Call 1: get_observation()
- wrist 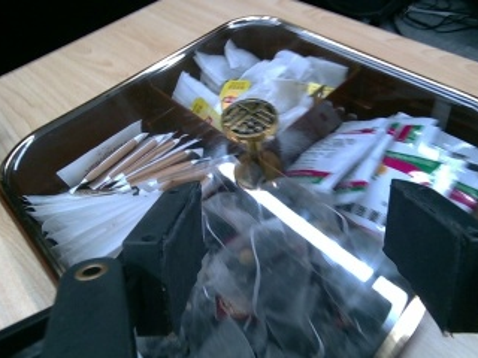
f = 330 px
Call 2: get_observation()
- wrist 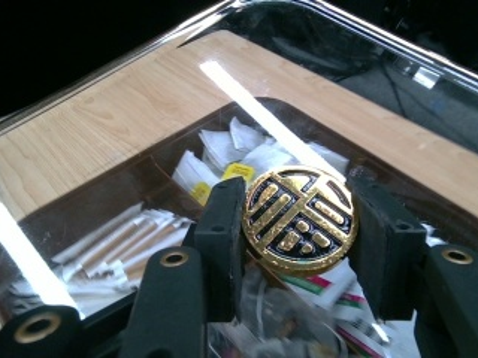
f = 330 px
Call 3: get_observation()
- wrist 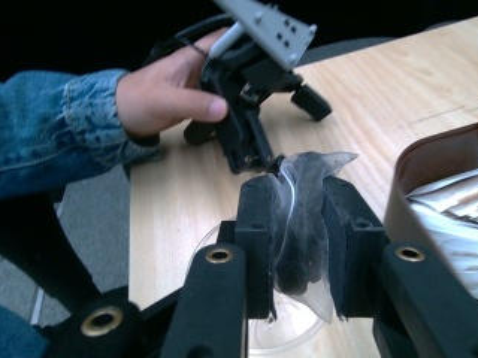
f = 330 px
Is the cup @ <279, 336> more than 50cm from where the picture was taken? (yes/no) No
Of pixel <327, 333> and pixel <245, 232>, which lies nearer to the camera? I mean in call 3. Pixel <245, 232>
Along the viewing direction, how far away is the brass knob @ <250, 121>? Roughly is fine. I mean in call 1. 18cm
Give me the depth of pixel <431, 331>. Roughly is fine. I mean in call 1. 18cm
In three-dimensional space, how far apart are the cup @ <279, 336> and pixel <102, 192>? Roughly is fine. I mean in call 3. 136cm
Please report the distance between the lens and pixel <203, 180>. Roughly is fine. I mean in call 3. 32cm
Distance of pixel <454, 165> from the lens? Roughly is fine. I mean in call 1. 18cm
